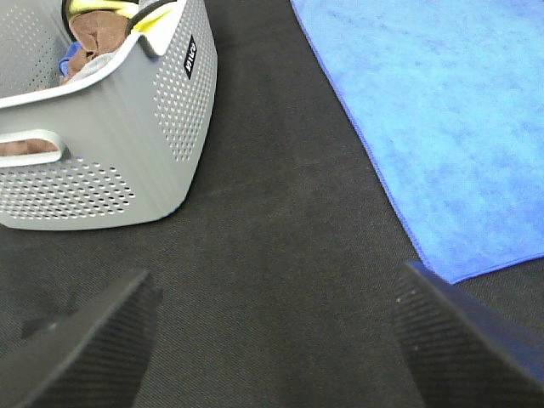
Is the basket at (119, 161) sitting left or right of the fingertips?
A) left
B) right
A) left
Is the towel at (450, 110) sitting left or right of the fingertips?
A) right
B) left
A) right
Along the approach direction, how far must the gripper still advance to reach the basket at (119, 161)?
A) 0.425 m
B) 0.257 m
B) 0.257 m
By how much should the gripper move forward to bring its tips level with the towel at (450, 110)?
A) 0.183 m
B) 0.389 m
B) 0.389 m
